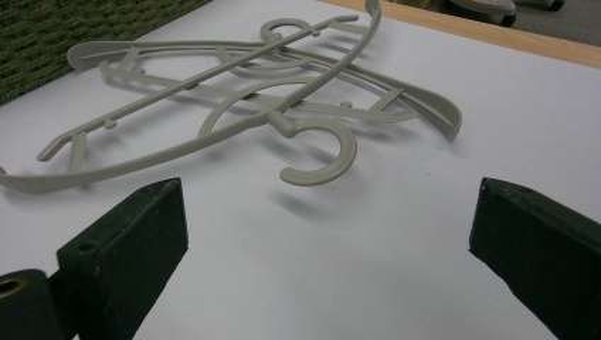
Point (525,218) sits 75mm from the camera.
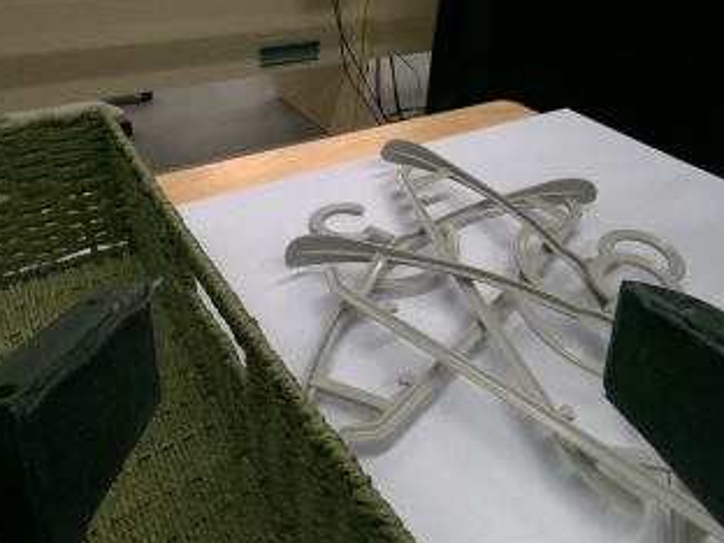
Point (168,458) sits 259mm from the camera.
